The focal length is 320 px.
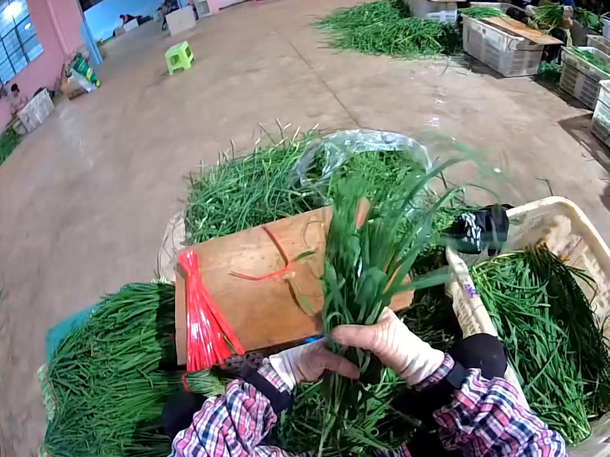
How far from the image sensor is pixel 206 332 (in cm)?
70.0

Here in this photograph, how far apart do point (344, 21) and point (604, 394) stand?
3552mm

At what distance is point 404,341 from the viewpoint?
1.123 ft

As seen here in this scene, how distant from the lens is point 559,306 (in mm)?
667

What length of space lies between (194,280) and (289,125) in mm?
1195

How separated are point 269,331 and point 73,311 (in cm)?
102.8

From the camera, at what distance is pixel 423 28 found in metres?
2.13

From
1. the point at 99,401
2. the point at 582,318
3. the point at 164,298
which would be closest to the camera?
the point at 582,318

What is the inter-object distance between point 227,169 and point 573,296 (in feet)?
5.10

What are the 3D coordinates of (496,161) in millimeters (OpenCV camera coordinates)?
(886, -317, 1253)

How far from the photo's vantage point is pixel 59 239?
57.54 inches

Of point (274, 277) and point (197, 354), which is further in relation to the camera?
point (274, 277)

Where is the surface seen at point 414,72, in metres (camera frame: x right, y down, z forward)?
(0.746, -1.105, 1.928)

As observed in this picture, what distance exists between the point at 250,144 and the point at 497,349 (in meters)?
1.55

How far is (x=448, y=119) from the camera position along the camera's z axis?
1.51 m

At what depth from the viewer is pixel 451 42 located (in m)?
2.15

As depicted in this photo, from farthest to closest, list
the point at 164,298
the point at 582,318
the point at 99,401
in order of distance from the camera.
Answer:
the point at 164,298, the point at 99,401, the point at 582,318

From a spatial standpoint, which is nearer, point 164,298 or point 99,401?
point 99,401

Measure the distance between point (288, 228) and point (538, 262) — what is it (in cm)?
76.4

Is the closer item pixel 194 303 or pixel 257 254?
pixel 194 303

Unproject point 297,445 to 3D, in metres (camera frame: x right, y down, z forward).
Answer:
(-0.030, 0.468, 0.566)

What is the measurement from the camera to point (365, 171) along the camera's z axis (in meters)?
1.04

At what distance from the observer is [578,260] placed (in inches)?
26.00
